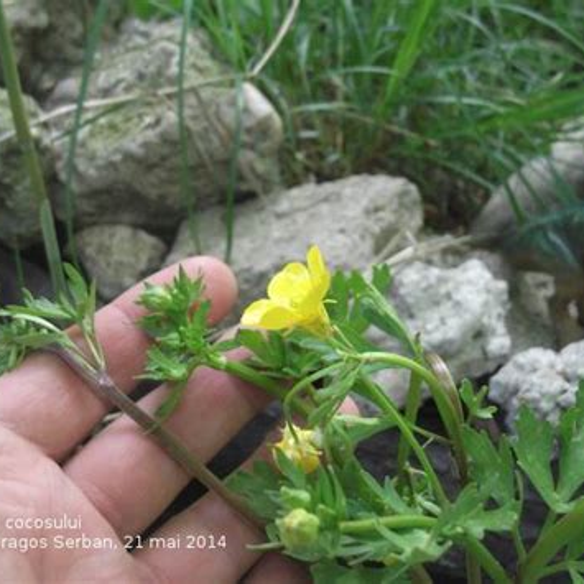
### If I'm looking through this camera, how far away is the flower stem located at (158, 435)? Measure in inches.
12.5 inches

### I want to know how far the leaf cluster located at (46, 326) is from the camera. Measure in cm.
30.8 centimetres

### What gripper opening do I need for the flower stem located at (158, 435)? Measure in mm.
3 millimetres

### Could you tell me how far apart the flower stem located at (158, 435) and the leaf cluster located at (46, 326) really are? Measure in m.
0.036 metres

